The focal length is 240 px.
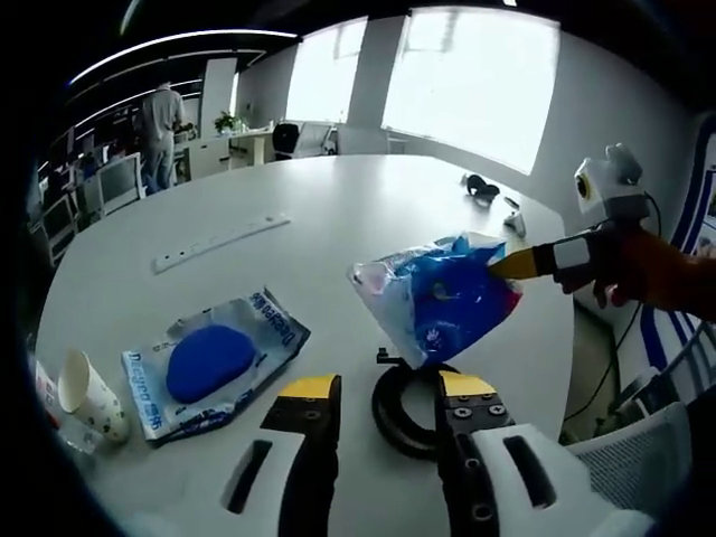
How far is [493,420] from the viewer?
0.212ft

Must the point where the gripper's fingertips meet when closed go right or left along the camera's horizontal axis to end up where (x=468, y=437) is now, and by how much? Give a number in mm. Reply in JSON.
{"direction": "right", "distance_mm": 31}

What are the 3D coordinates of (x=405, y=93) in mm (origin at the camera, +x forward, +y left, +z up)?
(2050, -292, 2023)

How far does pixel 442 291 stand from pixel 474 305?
0.101 ft

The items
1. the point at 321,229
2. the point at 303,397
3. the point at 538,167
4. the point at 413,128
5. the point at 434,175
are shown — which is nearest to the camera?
the point at 303,397

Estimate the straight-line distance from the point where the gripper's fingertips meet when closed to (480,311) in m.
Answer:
0.101

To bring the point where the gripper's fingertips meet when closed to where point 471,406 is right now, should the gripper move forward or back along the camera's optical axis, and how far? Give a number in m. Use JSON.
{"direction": "back", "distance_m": 0.049}

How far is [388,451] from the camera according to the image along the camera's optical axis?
0.535 feet

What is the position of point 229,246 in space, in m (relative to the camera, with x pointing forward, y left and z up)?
(0.354, 0.262, 0.051)

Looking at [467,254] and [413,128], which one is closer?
[467,254]

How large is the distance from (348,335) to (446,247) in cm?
14.3

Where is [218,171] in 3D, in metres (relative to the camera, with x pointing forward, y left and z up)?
(2.308, 2.059, 1.332)

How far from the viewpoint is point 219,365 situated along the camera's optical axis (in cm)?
18.2

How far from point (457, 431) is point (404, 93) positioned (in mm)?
2890

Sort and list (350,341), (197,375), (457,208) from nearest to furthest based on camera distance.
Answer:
(197,375) < (350,341) < (457,208)

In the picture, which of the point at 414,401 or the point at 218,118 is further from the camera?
the point at 218,118

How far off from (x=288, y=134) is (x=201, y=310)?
2.284 m

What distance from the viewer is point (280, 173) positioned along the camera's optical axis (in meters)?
0.732

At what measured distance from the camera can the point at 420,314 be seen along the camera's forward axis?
0.513 ft

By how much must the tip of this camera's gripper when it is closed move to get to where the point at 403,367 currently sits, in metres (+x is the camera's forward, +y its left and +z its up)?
(0.102, -0.027, -0.042)

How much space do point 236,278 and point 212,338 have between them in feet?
0.392

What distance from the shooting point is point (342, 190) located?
0.650 metres

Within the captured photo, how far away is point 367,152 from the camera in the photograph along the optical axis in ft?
4.738

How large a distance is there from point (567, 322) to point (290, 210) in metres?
0.627

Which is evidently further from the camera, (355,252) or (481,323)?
(355,252)

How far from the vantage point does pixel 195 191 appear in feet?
1.779

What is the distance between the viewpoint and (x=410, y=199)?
2.233ft
